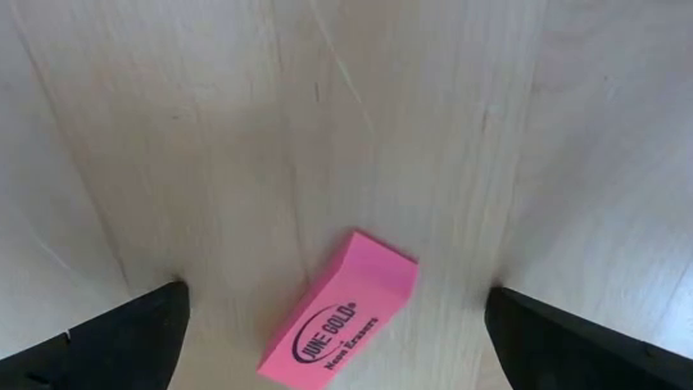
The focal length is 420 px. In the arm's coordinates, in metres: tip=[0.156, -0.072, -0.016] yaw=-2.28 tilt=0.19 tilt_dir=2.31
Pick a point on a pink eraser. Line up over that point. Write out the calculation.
Pink eraser: pixel (338, 323)
Spot straight below the gripper: (338, 307)
Error right in the picture ~ -0.001 m
Error up in the picture ~ -0.001 m
Picture right, in the arm's axes = (cos(yaw), sin(yaw)) = (cos(-2.28), sin(-2.28)) = (-0.651, -0.759)
Picture up, in the arm's axes = (-sin(yaw), cos(yaw)) = (0.759, -0.651)
Move = error right * picture right + error up * picture up = -0.001 * (-0.651, -0.759) + (-0.001) * (0.759, -0.651) = (0.000, 0.001) m
Target = tip + move = (0.156, -0.072) + (0.000, 0.001) = (0.156, -0.071) m
Distance to move = sqrt(0.000**2 + 0.001**2) = 0.001 m
Lined up before the move (within 0.02 m)? 0.001 < 0.02, so yes
